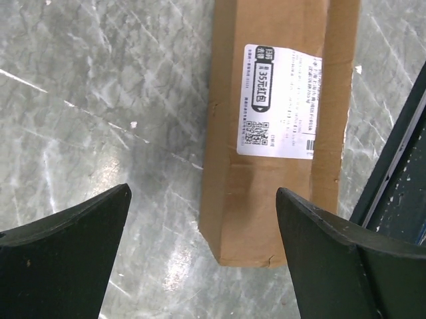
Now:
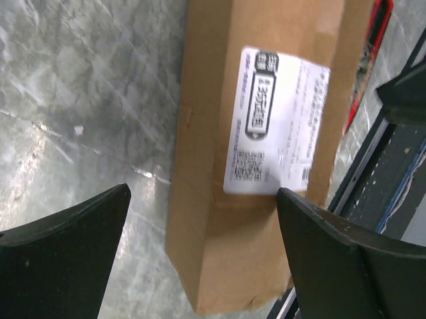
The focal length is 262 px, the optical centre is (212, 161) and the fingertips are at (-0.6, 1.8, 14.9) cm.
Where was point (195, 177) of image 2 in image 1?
[217, 150]
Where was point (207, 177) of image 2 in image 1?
[224, 145]
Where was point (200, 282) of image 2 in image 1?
[221, 235]
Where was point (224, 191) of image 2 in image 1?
[237, 152]
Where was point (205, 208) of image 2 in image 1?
[223, 169]
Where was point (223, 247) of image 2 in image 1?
[240, 203]
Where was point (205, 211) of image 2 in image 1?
[223, 171]
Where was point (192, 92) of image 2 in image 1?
[215, 89]
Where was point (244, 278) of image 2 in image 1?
[260, 234]
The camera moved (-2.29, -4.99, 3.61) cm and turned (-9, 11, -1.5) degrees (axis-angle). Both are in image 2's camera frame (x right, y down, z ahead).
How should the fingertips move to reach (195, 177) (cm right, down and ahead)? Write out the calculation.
Same point in image 1: (217, 150)
Lens distortion: small
Without the rotation = (217, 150) rotated by (9, -11, 1.5) degrees = (167, 107)
Parallax in y = 107 - 177 = -70 px
Pixels from centre = 107 - 161 = -54 px
Depth = (focal length · move down - pixels from centre · move ahead) / parallax = (262 · (-4.99) - (-54) · 3.61) / (-70) = (-1307.38 - (-194.94)) / (-70) = -1112.44 / (-70) = 15.9 cm
Right of the camera = (x - centre x) · depth / focal length = (195 - 212) · 15.9 / 262 = -1.0 cm
Down from the camera = (y - centre y) · depth / focal length = (177 - 161) · 15.9 / 262 = 1.0 cm
From the fingertips = (right, down, depth) - fingertips = (-1.0, 1.0, 15.9) - (-0.6, 1.8, 14.9) = (-0.4, -0.8, 1.0) cm
Would closing now pinch that exact spot? maybe
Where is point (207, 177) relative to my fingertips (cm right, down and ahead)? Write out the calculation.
Same point in image 1: (224, 145)
Lens distortion: small
Without the rotation = (224, 145) rotated by (9, -11, 1.5) degrees = (174, 102)
Parallax in y = 102 - 177 = -75 px
Pixels from centre = 102 - 161 = -59 px
Depth = (focal length · move down - pixels from centre · move ahead) / parallax = (262 · (-4.99) - (-59) · 3.61) / (-75) = (-1307.38 - (-212.99)) / (-75) = -1094.39 / (-75) = 14.6 cm
Right of the camera = (x - centre x) · depth / focal length = (207 - 212) · 14.6 / 262 = -0.3 cm
Down from the camera = (y - centre y) · depth / focal length = (177 - 161) · 14.6 / 262 = 0.9 cm
From the fingertips = (right, down, depth) - fingertips = (-0.3, 0.9, 14.6) - (-0.6, 1.8, 14.9) = (0.3, -0.9, -0.3) cm
Would closing now pinch that exact spot? maybe
